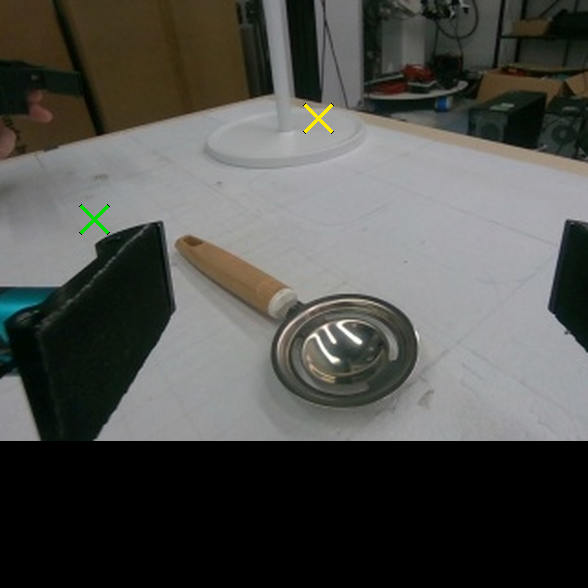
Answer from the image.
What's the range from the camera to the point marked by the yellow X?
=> 56.7 centimetres
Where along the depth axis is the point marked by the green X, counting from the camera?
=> 38.2 centimetres
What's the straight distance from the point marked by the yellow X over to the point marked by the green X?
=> 32.2 centimetres
